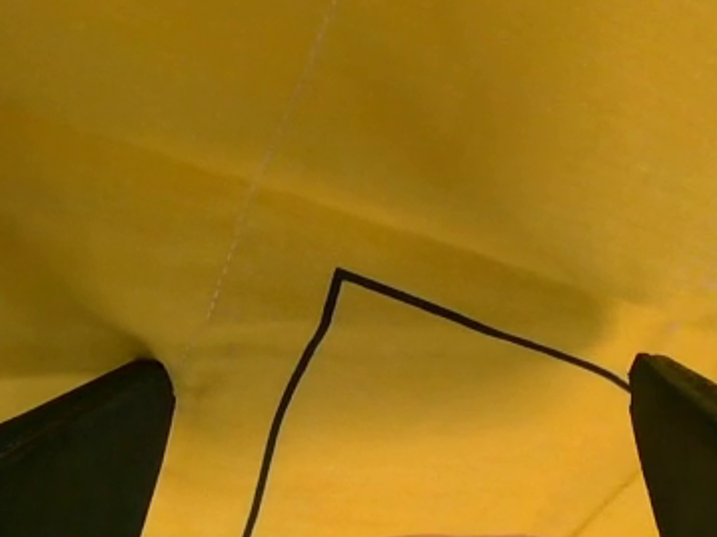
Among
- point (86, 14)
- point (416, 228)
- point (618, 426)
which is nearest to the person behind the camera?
point (86, 14)

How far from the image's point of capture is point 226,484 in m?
0.172

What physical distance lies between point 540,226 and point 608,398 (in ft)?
0.177

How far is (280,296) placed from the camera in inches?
5.47

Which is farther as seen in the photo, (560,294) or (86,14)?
(560,294)

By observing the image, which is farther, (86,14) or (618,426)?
(618,426)

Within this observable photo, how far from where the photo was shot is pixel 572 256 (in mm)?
140

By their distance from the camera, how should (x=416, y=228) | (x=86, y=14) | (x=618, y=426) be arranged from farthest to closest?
(x=618, y=426) → (x=416, y=228) → (x=86, y=14)

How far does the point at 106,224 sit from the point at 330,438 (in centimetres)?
6.7

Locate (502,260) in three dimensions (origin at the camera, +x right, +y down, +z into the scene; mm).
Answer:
(26, -1, 139)

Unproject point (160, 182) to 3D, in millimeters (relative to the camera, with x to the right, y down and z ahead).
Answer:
(-30, -13, 122)

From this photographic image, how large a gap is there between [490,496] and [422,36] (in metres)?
0.119

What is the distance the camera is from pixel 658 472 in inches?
4.92

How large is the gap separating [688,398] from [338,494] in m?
0.092

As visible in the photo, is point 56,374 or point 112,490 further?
point 56,374

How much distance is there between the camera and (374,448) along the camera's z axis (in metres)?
0.170

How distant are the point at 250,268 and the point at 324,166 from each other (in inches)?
0.93

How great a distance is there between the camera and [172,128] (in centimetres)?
11.6

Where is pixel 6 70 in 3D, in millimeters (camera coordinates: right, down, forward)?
(-47, -26, 109)

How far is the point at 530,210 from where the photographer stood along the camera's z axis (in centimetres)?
13.2

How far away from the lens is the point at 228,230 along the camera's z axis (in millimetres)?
129

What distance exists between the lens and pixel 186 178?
122 millimetres

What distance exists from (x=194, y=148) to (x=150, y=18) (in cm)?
2.0
